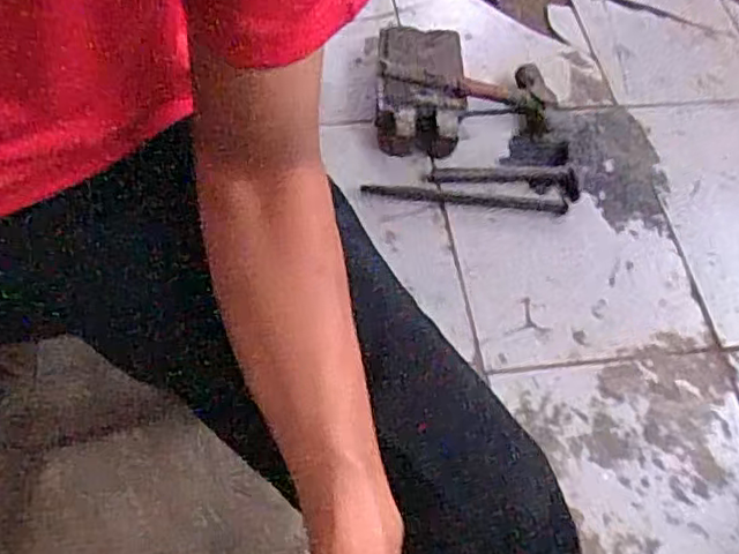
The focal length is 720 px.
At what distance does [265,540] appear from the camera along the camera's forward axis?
28.85 inches

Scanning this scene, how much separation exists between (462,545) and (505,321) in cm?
42.6

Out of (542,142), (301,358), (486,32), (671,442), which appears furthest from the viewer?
(486,32)

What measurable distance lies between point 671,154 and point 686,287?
0.714 ft

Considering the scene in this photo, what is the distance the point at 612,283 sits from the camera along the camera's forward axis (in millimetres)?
913

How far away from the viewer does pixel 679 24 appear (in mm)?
1153

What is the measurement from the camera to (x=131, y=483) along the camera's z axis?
2.482 ft

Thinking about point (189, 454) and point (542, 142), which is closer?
point (189, 454)

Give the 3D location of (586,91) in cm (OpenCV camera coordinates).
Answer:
(32.2, -27.6, 106.9)

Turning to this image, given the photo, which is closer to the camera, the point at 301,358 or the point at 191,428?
the point at 301,358

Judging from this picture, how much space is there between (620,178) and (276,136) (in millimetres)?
724

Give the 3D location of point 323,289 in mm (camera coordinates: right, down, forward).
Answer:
(-26, 7, 404)

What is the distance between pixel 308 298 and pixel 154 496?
461 millimetres

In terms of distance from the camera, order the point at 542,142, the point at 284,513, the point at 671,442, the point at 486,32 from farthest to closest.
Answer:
the point at 486,32
the point at 542,142
the point at 671,442
the point at 284,513

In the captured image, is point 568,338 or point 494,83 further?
point 494,83

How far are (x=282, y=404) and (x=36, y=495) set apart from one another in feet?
1.56

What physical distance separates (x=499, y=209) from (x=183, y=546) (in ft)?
1.85

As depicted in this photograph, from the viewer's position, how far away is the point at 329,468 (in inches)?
14.40

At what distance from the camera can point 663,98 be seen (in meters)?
1.08

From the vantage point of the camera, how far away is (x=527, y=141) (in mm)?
1007

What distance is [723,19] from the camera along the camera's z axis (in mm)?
1143

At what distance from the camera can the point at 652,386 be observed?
0.85 meters

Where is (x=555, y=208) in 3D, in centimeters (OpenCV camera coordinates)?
(25.0, -9.2, 96.3)
